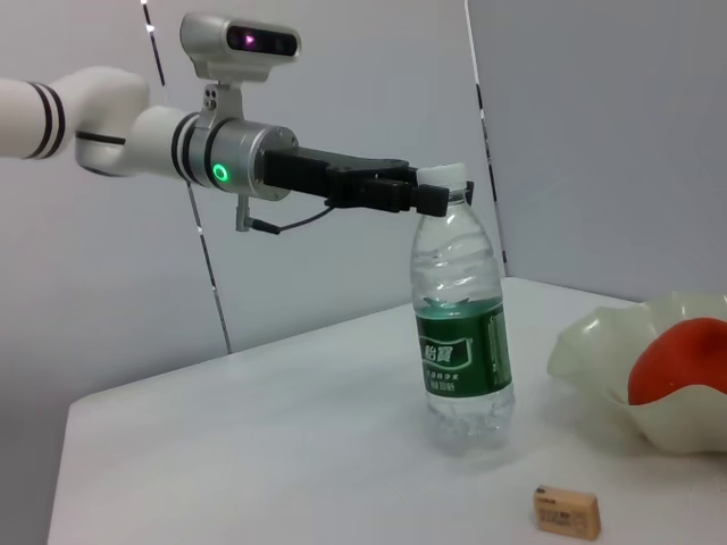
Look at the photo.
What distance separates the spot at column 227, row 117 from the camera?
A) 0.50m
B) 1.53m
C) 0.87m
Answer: A) 0.50m
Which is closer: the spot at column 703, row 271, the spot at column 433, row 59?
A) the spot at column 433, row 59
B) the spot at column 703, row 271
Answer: B) the spot at column 703, row 271
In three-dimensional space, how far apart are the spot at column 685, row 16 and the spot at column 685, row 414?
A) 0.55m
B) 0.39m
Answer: B) 0.39m
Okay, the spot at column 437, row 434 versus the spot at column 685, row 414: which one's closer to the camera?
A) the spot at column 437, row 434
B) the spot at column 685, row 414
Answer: B) the spot at column 685, row 414
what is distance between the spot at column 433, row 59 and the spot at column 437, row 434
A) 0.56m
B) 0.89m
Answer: A) 0.56m
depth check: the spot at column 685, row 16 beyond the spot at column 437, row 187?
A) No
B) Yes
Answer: B) Yes
